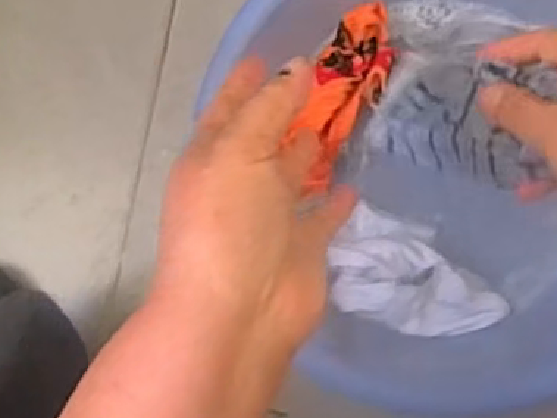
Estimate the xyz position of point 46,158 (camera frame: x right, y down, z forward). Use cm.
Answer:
(-20.8, -4.5, 77.3)

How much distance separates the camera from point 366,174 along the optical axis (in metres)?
0.752

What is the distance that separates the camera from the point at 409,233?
0.739 metres

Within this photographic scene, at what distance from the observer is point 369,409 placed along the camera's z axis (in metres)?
0.773

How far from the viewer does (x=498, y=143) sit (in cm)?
46.9

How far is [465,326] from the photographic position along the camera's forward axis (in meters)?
0.738

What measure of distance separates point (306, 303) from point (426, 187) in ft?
1.443

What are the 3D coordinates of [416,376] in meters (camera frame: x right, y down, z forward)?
(0.116, 0.144, 0.771)

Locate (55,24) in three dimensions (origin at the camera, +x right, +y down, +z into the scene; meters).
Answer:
(-0.202, -0.165, 0.782)

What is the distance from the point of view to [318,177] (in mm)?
733

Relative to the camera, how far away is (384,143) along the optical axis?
0.568m

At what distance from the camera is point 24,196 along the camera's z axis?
76.6cm

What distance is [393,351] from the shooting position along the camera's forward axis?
2.531 ft
